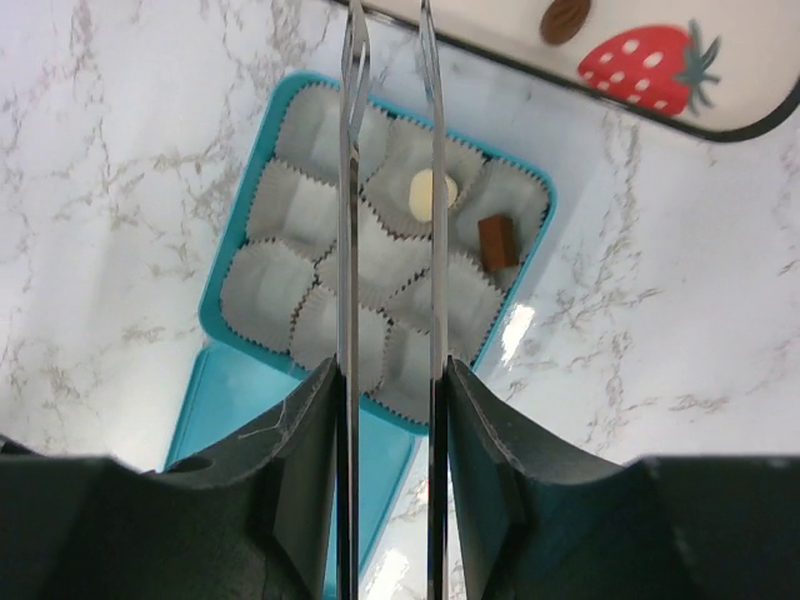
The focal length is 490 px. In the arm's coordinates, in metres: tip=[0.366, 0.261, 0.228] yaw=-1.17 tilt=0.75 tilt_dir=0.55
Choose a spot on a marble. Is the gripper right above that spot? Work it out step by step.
Marble: at (648, 340)
Where the gripper would land: (433, 297)
Error right in the image ≈ 0.148 m
Error up in the image ≈ -0.032 m
Image right, in the arm's axes = (cos(yaw), sin(yaw)) = (cos(-1.17), sin(-1.17)) = (0.390, -0.921)
Image up, in the arm's axes = (-sin(yaw), cos(yaw)) = (0.921, 0.390)
Move = error right × image right + error up × image up = 0.148 × (0.390, -0.921) + (-0.032) × (0.921, 0.390) = (0.028, -0.149) m
New position = tip + move = (0.366, 0.261) + (0.028, -0.149) = (0.394, 0.112) m
Distance to move = √(0.028² + (-0.149)²) = 0.152 m
Lined up (within 0.02 m)? 0.152 ≥ 0.02, so no
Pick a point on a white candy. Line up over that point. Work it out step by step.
White candy: at (420, 193)
Where the gripper would land: (433, 297)
Error right in the image ≈ -0.008 m
Error up in the image ≈ 0.070 m
Image right, in the arm's axes = (cos(yaw), sin(yaw)) = (cos(-1.17), sin(-1.17)) = (0.390, -0.921)
Image up, in the arm's axes = (-sin(yaw), cos(yaw)) = (0.921, 0.390)
Move = error right × image right + error up × image up = -0.008 × (0.390, -0.921) + 0.070 × (0.921, 0.390) = (0.061, 0.035) m
New position = tip + move = (0.366, 0.261) + (0.061, 0.035) = (0.427, 0.296) m
Distance to move = √(0.061² + 0.035²) = 0.070 m
Lined up before the move (within 0.02 m)? 0.070 ≥ 0.02, so no
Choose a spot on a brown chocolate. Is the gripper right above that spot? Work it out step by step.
Brown chocolate: at (551, 30)
Where the gripper would land: (433, 297)
Error right in the image ≈ 0.075 m
Error up in the image ≈ 0.170 m
Image right, in the arm's axes = (cos(yaw), sin(yaw)) = (cos(-1.17), sin(-1.17)) = (0.390, -0.921)
Image up, in the arm's axes = (-sin(yaw), cos(yaw)) = (0.921, 0.390)
Move = error right × image right + error up × image up = 0.075 × (0.390, -0.921) + 0.170 × (0.921, 0.390) = (0.186, -0.003) m
New position = tip + move = (0.366, 0.261) + (0.186, -0.003) = (0.552, 0.258) m
Distance to move = √(0.186² + (-0.003)²) = 0.186 m
Lined up (within 0.02 m)? 0.186 ≥ 0.02, so no
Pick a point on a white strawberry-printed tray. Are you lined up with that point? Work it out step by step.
White strawberry-printed tray: at (709, 68)
Where the gripper would land: (433, 297)
Error right in the image ≈ 0.172 m
Error up in the image ≈ 0.144 m
Image right, in the arm's axes = (cos(yaw), sin(yaw)) = (cos(-1.17), sin(-1.17)) = (0.390, -0.921)
Image up, in the arm's axes = (-sin(yaw), cos(yaw)) = (0.921, 0.390)
Move = error right × image right + error up × image up = 0.172 × (0.390, -0.921) + 0.144 × (0.921, 0.390) = (0.200, -0.102) m
New position = tip + move = (0.366, 0.261) + (0.200, -0.102) = (0.566, 0.159) m
Distance to move = √(0.200² + (-0.102)²) = 0.225 m
Lined up (within 0.02 m)? 0.225 ≥ 0.02, so no
